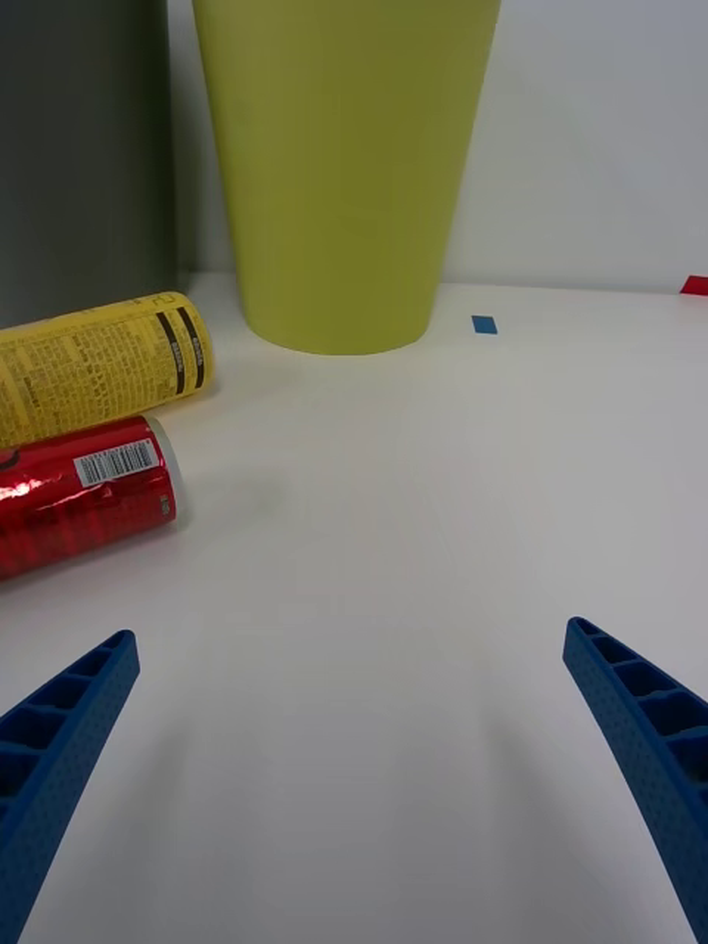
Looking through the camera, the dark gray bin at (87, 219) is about 38.7 cm away.
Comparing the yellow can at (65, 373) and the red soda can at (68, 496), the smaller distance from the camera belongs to the red soda can.
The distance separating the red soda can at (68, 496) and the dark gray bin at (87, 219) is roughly 24.7 cm.
